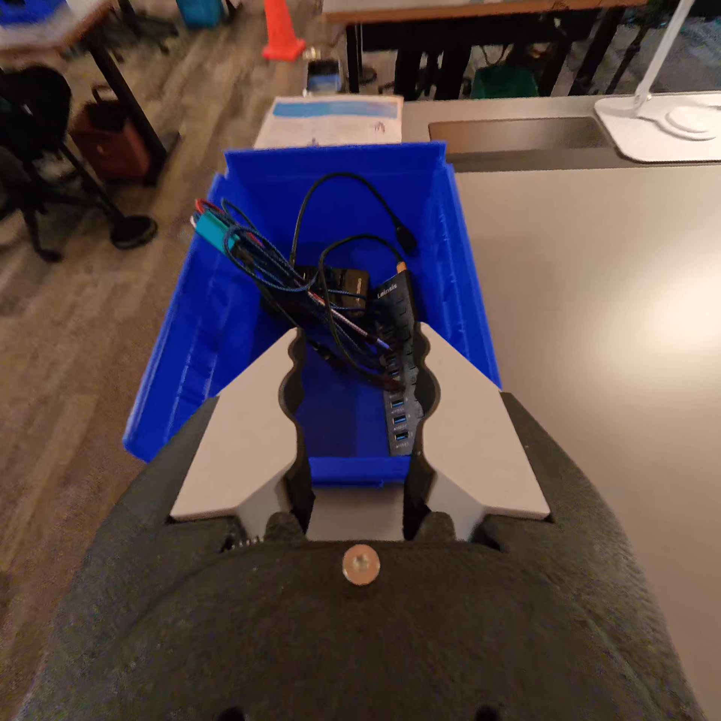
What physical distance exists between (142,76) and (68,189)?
1558 millimetres

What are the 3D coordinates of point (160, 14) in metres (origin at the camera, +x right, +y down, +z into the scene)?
(-2.070, -3.578, 3.131)

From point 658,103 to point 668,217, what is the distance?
259 millimetres

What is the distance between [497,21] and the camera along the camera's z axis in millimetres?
1213

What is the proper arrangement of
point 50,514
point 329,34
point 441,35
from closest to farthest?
point 50,514, point 441,35, point 329,34

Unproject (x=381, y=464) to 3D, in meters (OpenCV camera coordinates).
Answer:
(0.014, 0.068, 0.197)

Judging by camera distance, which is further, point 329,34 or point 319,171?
point 329,34

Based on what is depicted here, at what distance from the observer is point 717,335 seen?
29.7 centimetres

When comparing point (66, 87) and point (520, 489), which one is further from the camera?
point (66, 87)

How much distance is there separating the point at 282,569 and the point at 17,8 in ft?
8.004

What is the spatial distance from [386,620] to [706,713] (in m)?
0.307

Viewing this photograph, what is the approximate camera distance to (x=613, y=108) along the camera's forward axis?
47.0 cm

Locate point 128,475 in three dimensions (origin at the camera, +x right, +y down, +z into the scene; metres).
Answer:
(-0.852, 0.424, 1.110)

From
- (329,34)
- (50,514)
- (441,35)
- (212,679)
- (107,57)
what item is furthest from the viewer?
(329,34)

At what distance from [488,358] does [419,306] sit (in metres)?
0.145

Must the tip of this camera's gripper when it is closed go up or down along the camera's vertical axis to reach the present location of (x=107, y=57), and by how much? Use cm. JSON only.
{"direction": "up", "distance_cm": 153.9}

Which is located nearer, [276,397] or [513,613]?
[513,613]

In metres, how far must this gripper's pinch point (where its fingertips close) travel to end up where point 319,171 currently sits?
0.234

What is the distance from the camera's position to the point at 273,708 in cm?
3.7

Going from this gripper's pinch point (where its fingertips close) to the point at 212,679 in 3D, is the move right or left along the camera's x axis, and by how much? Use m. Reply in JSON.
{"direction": "left", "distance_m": 0.019}

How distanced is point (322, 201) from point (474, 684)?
1.189 feet

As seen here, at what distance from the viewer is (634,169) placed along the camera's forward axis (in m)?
0.411

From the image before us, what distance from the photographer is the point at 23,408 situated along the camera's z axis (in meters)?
1.238

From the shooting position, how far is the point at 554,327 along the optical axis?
1.010 ft

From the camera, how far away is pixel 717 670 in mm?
193

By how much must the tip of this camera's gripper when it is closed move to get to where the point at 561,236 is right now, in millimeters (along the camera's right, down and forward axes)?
(241, -133, 210)

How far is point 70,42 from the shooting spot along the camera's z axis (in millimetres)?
1276
